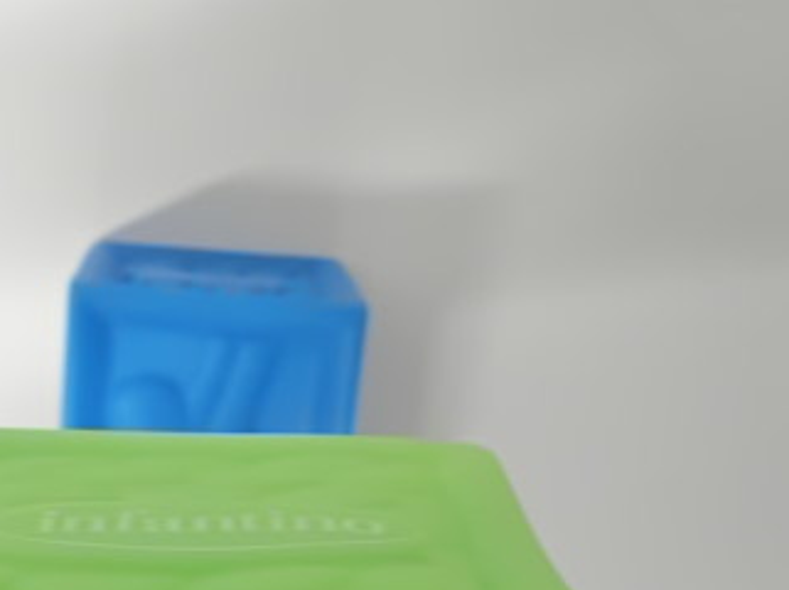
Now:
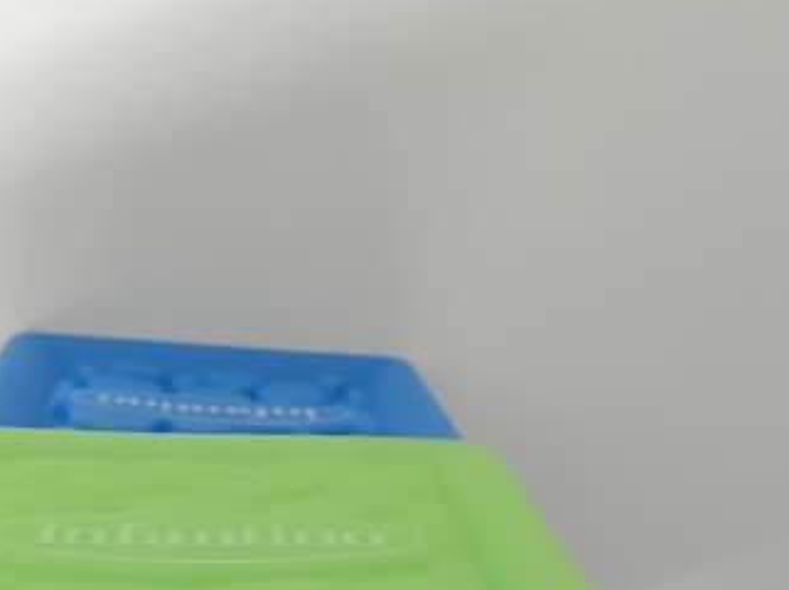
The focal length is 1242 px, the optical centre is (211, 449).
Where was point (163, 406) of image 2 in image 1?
[189, 273]
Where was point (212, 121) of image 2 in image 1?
[217, 110]
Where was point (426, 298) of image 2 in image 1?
[348, 220]
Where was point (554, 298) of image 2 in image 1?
[427, 220]
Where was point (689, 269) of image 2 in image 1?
[509, 201]
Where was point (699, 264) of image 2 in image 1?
[515, 198]
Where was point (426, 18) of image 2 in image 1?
[345, 48]
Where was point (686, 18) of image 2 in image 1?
[502, 48]
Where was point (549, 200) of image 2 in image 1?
[422, 158]
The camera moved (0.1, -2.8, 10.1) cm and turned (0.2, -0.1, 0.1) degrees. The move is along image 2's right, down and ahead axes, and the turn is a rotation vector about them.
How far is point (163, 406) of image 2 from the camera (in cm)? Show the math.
Same point in image 1: (189, 273)
Lens distortion: small
Without the rotation = (189, 273) rotated by (-0.2, 0.1, -0.1) degrees = (191, 277)
Shift in y = 277 - 406 = -129 px
Pixels from centre = 277 - 449 = -172 px
Depth = (focal length · move down - pixels from centre · move ahead) / shift = (1242 · (-2.8) - (-172) · 10.1) / (-129) = (-3477.6 - (-1737.2)) / (-129) = -1740.4 / (-129) = 13.5 cm
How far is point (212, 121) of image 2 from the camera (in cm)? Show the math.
Same point in image 1: (217, 110)
Lens distortion: small
Without the rotation = (217, 110) rotated by (-0.2, 0.1, -0.1) degrees = (219, 115)
Shift in x = 219 - 212 = 7 px, too small to triangulate
Depth by eye ≈ 15.7 cm
